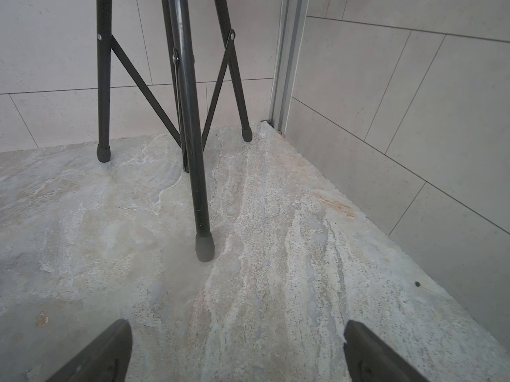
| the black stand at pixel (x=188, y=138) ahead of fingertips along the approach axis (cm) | 12.0 |
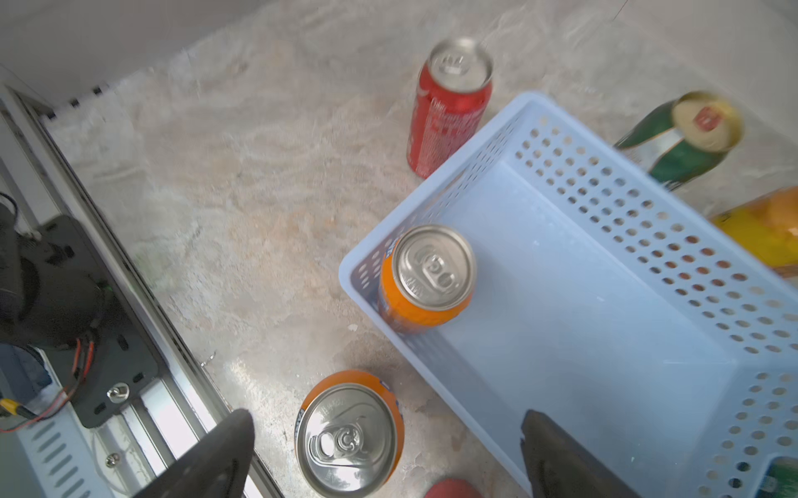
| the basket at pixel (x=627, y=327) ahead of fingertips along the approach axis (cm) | 16.8 |
